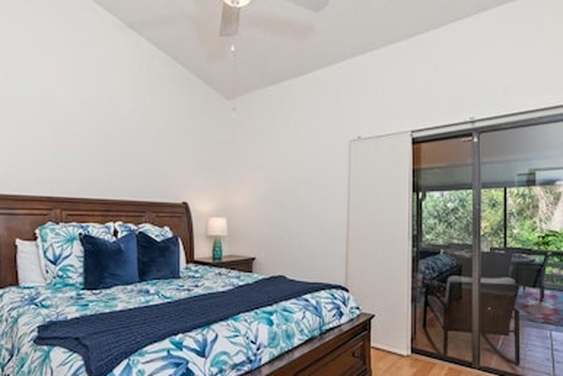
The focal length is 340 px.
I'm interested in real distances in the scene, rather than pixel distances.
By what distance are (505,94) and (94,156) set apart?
364 centimetres

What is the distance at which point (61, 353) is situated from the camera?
3.97ft

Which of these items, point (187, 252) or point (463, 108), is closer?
point (463, 108)

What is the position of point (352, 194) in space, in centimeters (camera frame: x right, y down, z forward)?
(69, 9, 366)

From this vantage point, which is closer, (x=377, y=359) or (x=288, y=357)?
(x=288, y=357)

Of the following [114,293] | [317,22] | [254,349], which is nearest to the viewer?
[254,349]

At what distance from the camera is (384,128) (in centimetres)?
358

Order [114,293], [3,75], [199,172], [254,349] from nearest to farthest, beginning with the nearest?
[254,349] < [114,293] < [3,75] < [199,172]

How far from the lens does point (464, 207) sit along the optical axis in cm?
320

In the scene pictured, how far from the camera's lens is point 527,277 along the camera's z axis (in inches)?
115

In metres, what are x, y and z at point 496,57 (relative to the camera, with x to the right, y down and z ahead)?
(1.66, -1.00, 3.08)

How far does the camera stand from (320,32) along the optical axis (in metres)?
3.52

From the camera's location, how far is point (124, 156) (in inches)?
140

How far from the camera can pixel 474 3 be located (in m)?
3.09

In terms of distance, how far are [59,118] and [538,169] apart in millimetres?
4048

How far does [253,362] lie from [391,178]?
2.37m

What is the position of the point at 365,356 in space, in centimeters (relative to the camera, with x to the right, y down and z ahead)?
(59, 124, 249)

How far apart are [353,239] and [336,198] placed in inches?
19.1

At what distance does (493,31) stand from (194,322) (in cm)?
319

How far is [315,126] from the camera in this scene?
4.05m

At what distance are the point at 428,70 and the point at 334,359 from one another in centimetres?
263

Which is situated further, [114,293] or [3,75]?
[3,75]

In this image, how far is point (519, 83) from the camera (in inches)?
117
